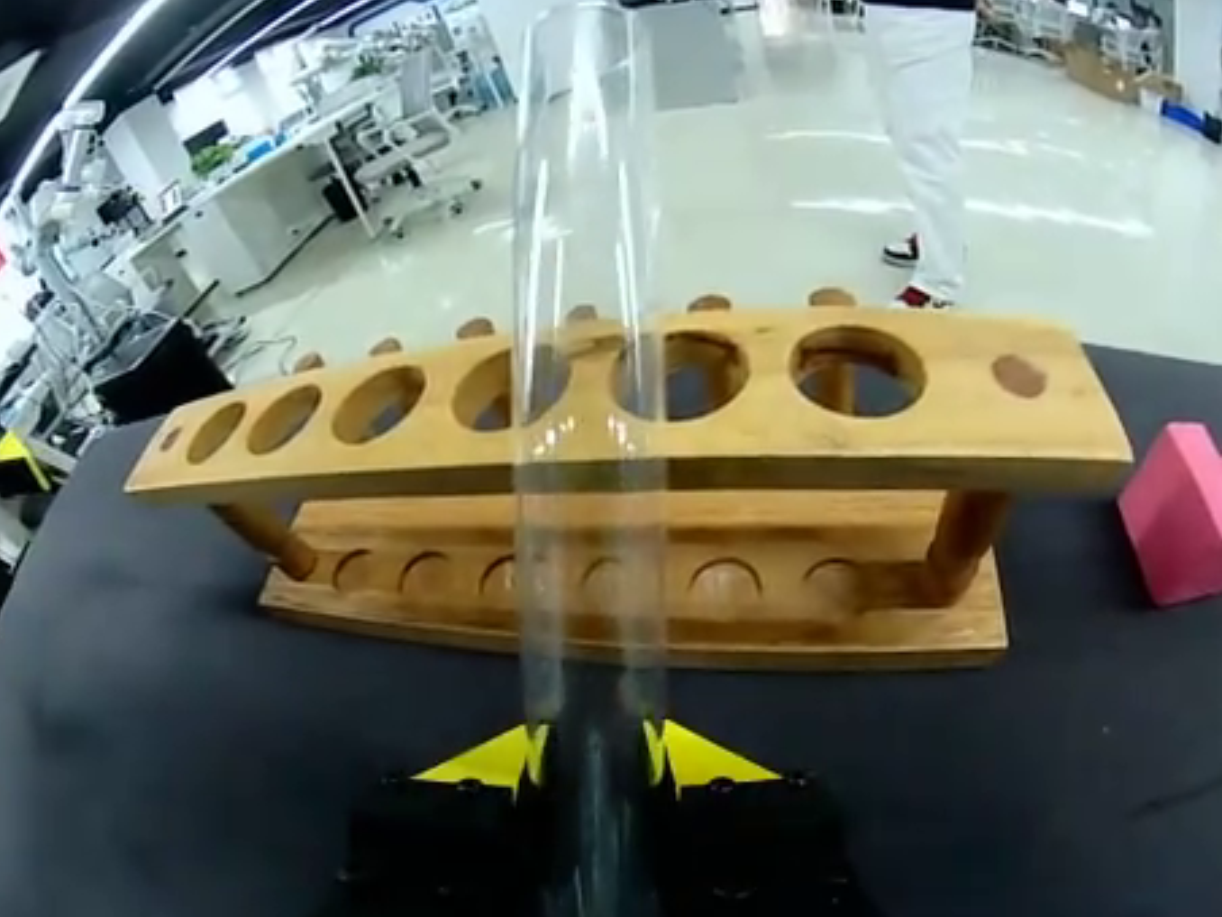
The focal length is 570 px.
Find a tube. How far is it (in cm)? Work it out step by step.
Location: (590, 472)
Endpoints: (517, 536), (663, 536)
Size in the image = 663 - 517 = 146 px
Actual size ~ 2.1 cm
Depth = focal length * actual size / size in the image = 570 * 2.1 / 146 = 8.2 cm
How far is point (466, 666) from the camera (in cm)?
16.3
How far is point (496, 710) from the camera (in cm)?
15.3
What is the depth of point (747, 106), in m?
2.670
